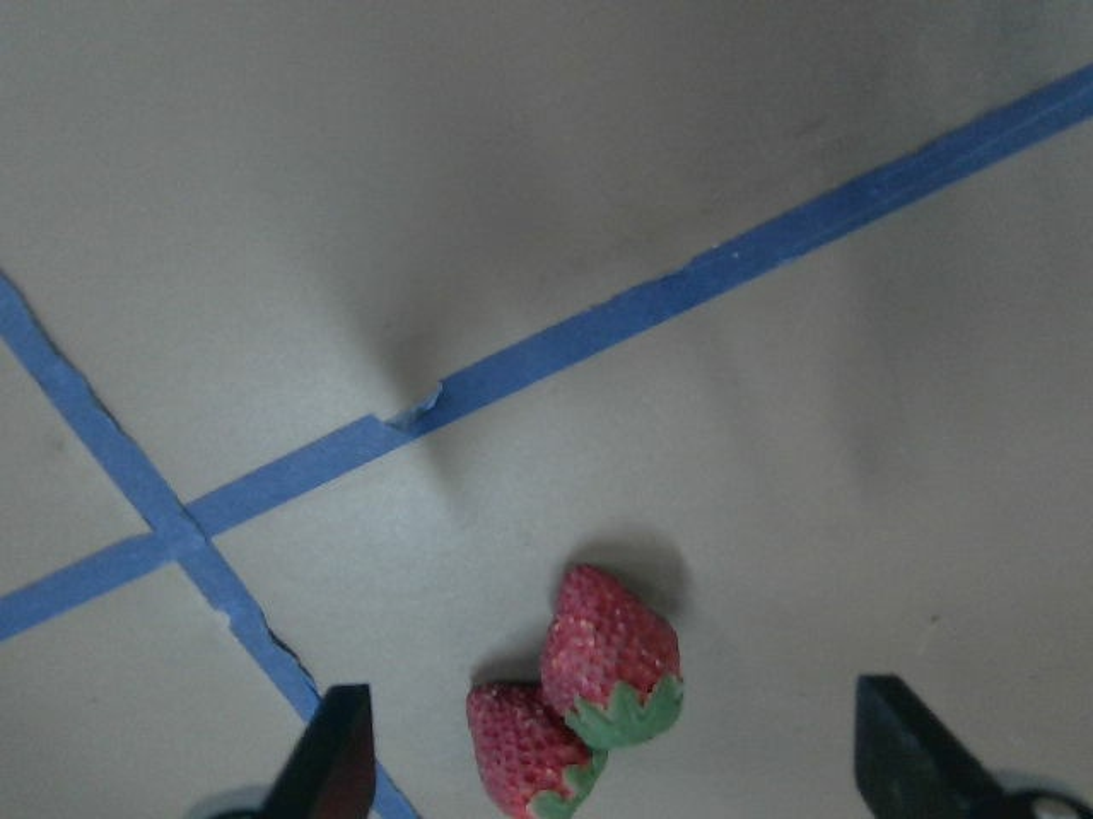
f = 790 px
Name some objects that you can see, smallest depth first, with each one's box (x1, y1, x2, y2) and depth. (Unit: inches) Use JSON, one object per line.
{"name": "blue tape", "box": [188, 67, 1093, 534], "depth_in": 6.0}
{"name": "red strawberry", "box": [541, 565, 683, 749], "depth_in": 6.6}
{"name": "blue tape", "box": [0, 275, 188, 539], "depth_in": 6.8}
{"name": "red strawberry", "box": [466, 682, 606, 819], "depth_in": 7.0}
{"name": "blue tape", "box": [0, 534, 172, 642], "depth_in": 7.2}
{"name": "blue tape", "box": [178, 543, 319, 722], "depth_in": 7.2}

